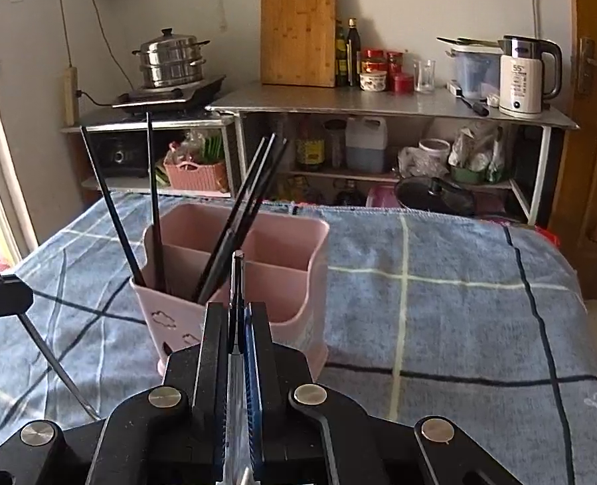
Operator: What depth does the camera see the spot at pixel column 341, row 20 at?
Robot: 1412mm
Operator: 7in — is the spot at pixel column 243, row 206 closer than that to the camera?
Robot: no
